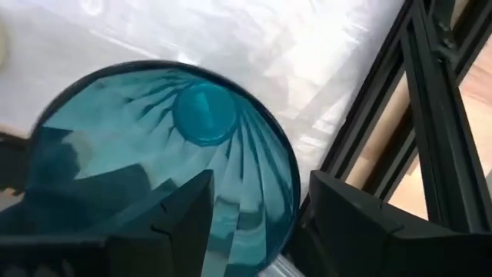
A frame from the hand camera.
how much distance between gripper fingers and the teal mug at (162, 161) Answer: 0.169 m.
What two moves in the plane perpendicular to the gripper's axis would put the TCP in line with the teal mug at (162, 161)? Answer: Left 0.092 m / down 0.054 m.
